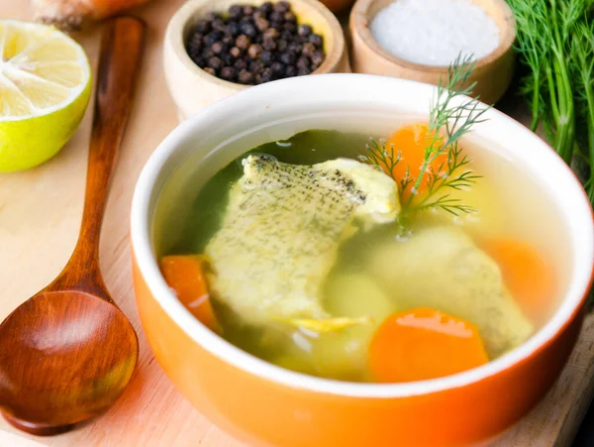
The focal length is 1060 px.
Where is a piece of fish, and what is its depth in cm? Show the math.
Location: (291, 232)
Endpoints: (220, 299), (366, 165)
Size in the image = sqrt((366 - 220)^2 + (299 - 165)^2) = 198 px
True size: about 5.5 cm
Depth = focal length * true size / size in the image = 1060 * 5.5 / 198 = 29.4 cm
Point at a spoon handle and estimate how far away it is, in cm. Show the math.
Location: (105, 145)
Endpoints: (79, 289), (127, 18)
Size in the image = sqrt((127 - 79)^2 + (289 - 18)^2) = 275 px
True size: about 10.3 cm
Depth = focal length * true size / size in the image = 1060 * 10.3 / 275 = 39.7 cm
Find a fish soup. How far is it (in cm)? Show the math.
Location: (363, 250)
Endpoints: (155, 229), (568, 268)
Size in the image = sqrt((568 - 155)^2 + (268 - 229)^2) = 415 px
True size: about 11.5 cm
Depth = focal length * true size / size in the image = 1060 * 11.5 / 415 = 29.4 cm
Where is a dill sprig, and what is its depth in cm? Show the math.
Location: (439, 147)
Endpoints: (409, 214), (470, 57)
Size in the image = sqrt((470 - 409)^2 + (214 - 57)^2) = 168 px
True size: about 5.0 cm
Depth = focal length * true size / size in the image = 1060 * 5.0 / 168 = 31.5 cm
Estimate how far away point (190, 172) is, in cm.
30.8
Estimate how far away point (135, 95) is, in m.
0.42
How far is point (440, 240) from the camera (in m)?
0.30
